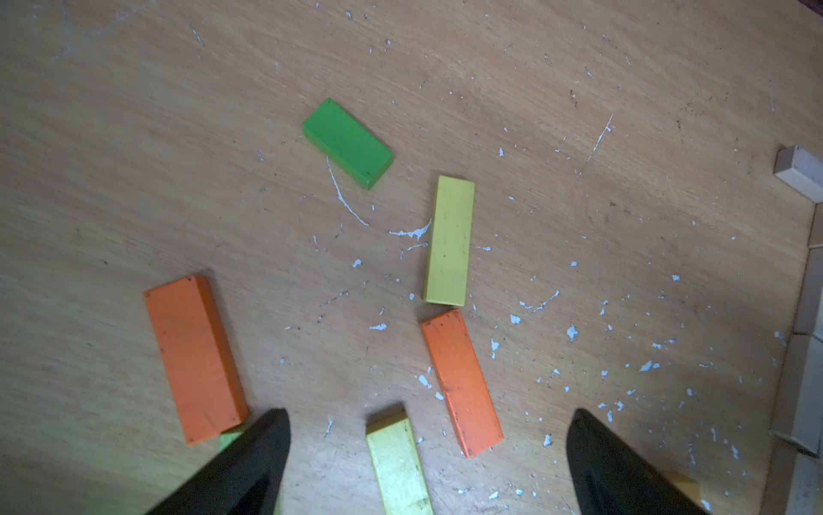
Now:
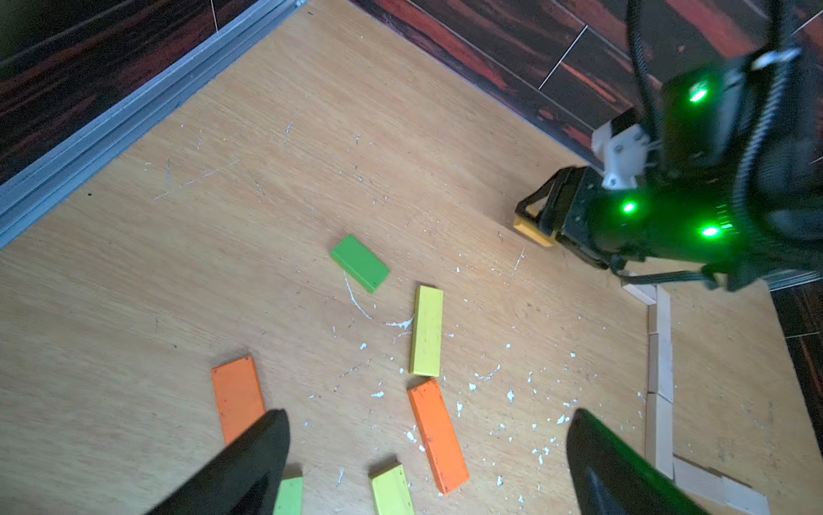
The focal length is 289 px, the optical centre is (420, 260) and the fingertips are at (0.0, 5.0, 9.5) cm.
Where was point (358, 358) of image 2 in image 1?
[351, 279]
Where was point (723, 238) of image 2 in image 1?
out of view
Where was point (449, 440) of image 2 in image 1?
[475, 390]
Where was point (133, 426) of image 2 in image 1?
[67, 358]
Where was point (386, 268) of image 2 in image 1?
[388, 151]
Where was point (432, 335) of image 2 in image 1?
[455, 248]
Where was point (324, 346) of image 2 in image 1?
[302, 263]
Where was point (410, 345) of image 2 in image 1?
[424, 262]
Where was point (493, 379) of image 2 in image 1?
[546, 310]
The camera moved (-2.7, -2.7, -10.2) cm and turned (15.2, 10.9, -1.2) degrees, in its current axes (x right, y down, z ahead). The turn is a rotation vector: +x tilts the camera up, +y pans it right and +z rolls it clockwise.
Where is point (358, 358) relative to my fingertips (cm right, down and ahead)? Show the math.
In image 1: (351, 279)
Lens distortion: small
Without the rotation = (351, 279) rotated by (-15.2, -10.9, 1.2) degrees = (282, 362)
Shift in x = 282 - 358 = -76 px
Pixels from centre = 282 - 420 = -138 px
Depth = (focal length * move right - pixels from centre * move ahead) / shift = (289 * (-2.7) - (-138) * (-10.2)) / (-76) = (-780.3 - 1407.6) / (-76) = -2187.9 / (-76) = 28.8 cm
Right of the camera: about -6.2 cm
Down from the camera: about 9.1 cm
Offset = (right, down, depth) - fingertips = (-6.2, 9.1, 28.8) - (0.0, 5.0, 9.5) = (-6.2, 4.1, 19.3) cm
If I closed now, would that point be between the fingertips? no
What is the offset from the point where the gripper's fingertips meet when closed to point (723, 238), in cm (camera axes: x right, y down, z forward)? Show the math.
In image 1: out of view, so can't triangulate
Estimated depth: about 17.2 cm
Right of the camera = (x - centre x) * depth / focal length = (723 - 420) * 17.2 / 289 = 18.0 cm
Down from the camera = (y - centre y) * depth / focal length = (238 - 260) * 17.2 / 289 = -1.3 cm
Offset = (right, down, depth) - fingertips = (18.0, -1.3, 17.2) - (0.0, 5.0, 9.5) = (18.0, -6.3, 7.7) cm
If I closed now, would that point be between the fingertips? no
